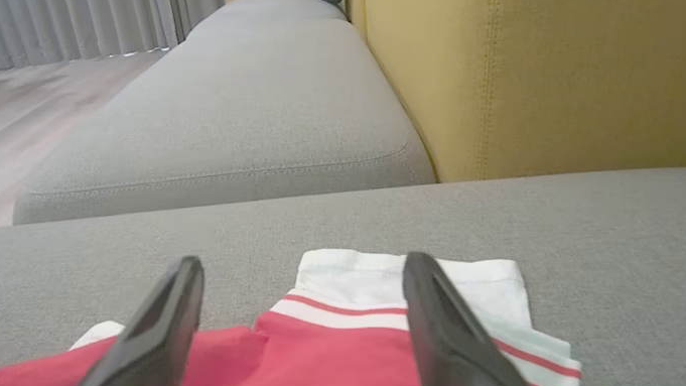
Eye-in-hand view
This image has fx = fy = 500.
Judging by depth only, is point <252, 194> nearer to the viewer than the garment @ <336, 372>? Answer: No
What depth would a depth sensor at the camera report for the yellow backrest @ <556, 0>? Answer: 0.487 metres
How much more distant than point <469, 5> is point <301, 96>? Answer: 0.241 metres
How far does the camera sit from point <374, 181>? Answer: 0.618 metres
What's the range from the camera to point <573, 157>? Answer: 0.552 metres
